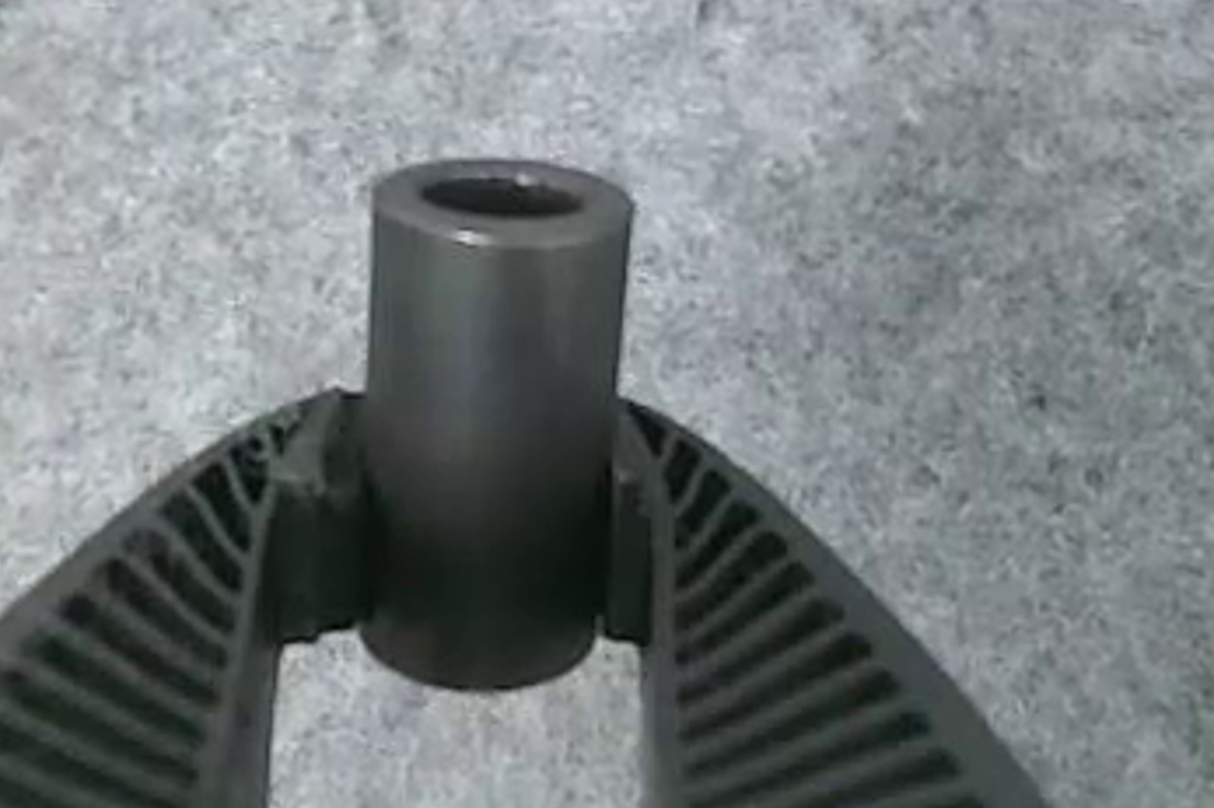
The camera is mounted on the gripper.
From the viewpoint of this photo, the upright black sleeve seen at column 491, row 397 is 0.12 meters away.
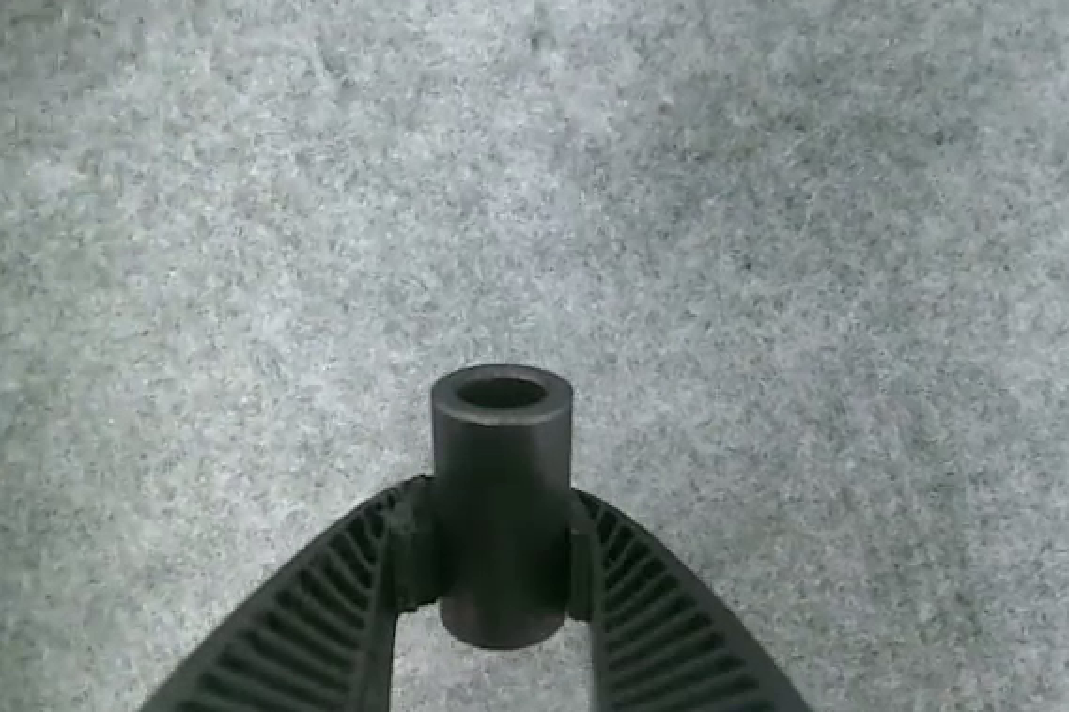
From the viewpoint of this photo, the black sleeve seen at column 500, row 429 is 0.11 meters away.
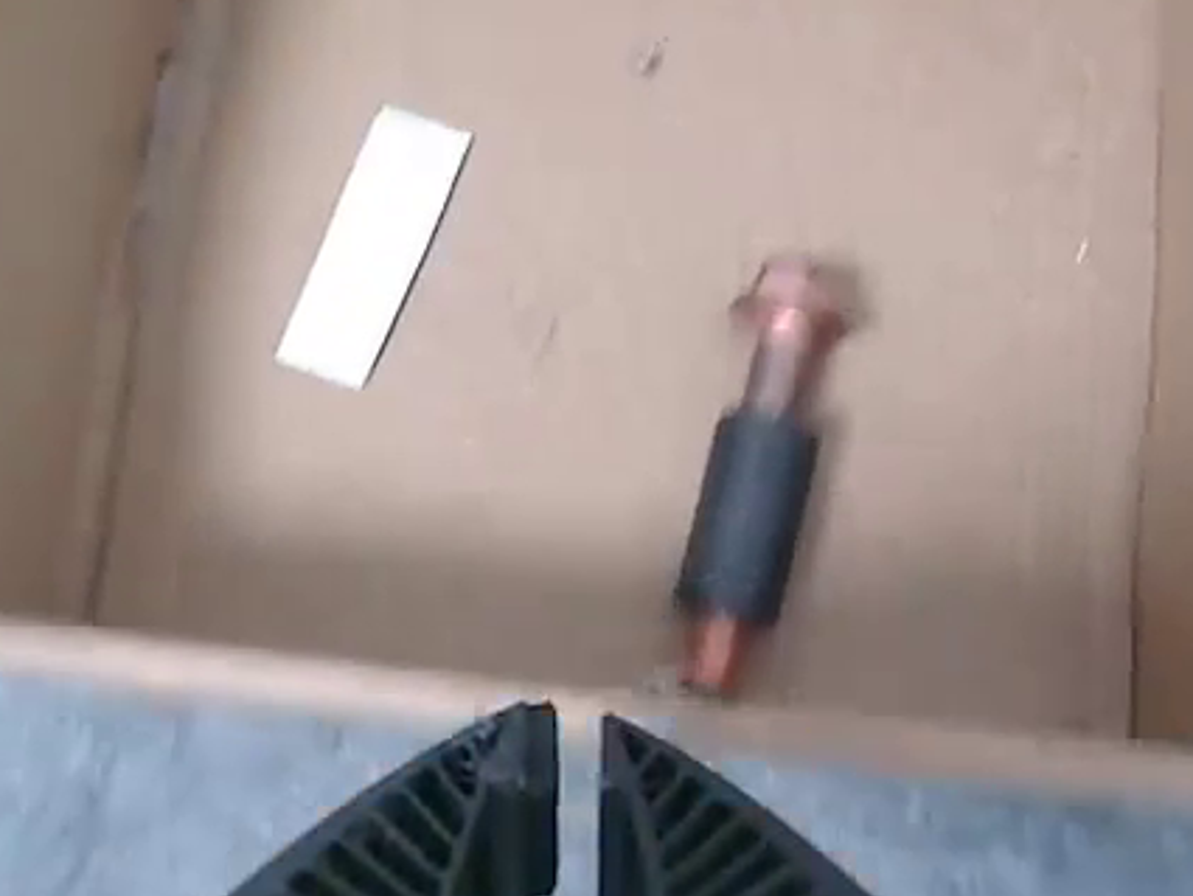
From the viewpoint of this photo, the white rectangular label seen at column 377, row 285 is 0.23 meters away.
